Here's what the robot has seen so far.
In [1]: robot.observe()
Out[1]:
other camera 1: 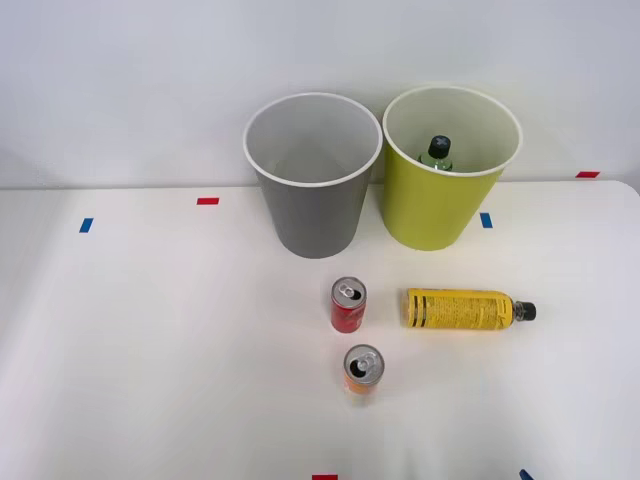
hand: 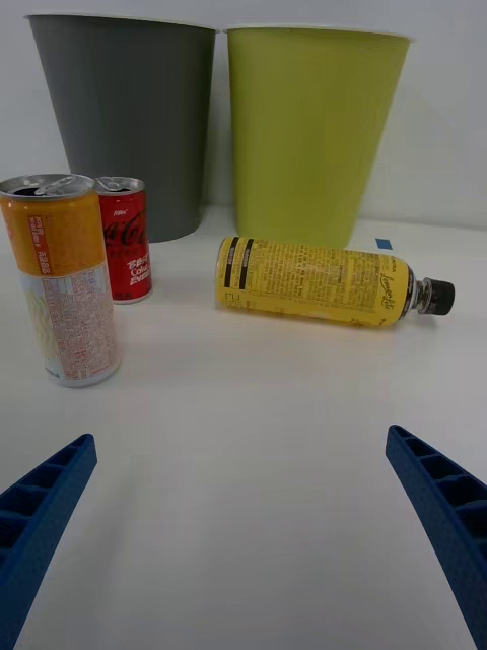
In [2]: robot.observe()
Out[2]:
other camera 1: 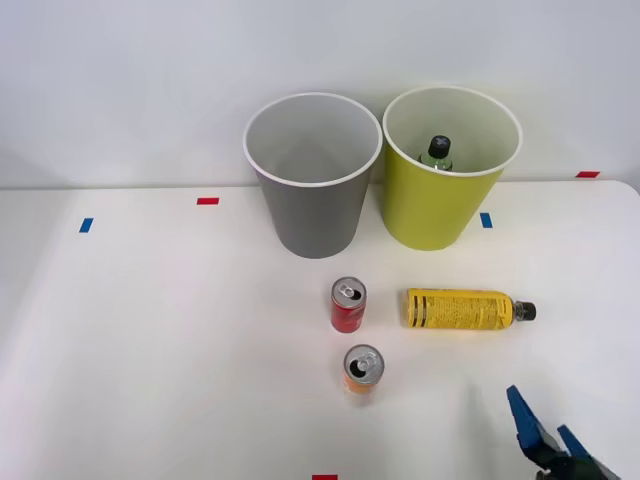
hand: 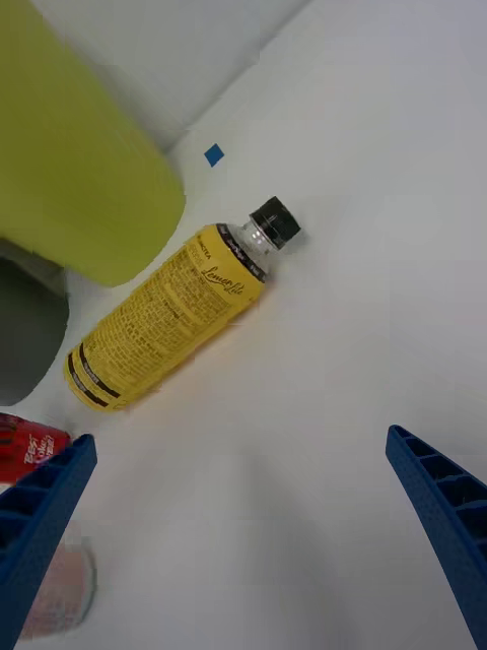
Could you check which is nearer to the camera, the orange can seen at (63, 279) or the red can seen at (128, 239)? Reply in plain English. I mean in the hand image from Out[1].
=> The orange can, by the look of it.
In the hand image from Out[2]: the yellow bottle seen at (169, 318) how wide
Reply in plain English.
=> About 2.4 inches across.
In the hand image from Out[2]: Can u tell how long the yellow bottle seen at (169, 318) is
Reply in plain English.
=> Somewhere around 8.0 inches.
